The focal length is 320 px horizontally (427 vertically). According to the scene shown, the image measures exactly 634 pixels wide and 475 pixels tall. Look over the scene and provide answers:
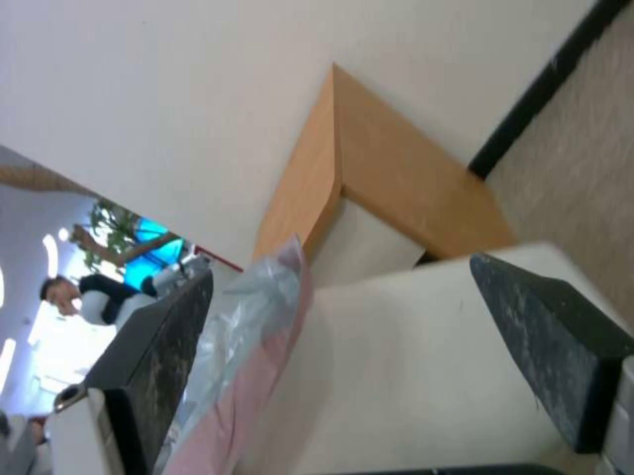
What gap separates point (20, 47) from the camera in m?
0.643

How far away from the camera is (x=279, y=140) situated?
74.6 centimetres

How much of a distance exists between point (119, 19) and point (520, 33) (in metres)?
0.784

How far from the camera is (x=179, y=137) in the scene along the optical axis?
74.4 cm

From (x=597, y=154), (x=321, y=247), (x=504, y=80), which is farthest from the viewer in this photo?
(x=504, y=80)

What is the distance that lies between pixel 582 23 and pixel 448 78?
0.823 ft

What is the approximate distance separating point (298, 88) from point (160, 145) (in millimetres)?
346

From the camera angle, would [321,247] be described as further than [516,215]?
No

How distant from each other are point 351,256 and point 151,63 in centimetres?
52.7

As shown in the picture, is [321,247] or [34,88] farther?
[34,88]

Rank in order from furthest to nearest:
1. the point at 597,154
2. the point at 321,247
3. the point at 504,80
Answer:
the point at 504,80 > the point at 597,154 > the point at 321,247

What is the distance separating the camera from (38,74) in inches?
26.40

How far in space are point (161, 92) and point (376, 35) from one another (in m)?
0.461

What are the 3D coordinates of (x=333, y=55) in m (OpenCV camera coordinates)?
(0.031, -0.280, 0.648)

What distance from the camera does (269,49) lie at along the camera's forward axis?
64.3cm

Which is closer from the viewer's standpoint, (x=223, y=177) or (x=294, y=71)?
(x=294, y=71)

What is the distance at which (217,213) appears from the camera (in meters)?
0.855

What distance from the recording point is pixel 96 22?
620mm

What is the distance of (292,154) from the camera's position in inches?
29.42

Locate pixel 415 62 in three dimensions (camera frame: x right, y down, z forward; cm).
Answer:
(19.9, -27.2, 65.5)

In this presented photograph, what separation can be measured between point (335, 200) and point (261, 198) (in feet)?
1.508

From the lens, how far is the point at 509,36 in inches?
24.75

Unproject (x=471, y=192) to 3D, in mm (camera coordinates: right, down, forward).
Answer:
(323, -74, 673)
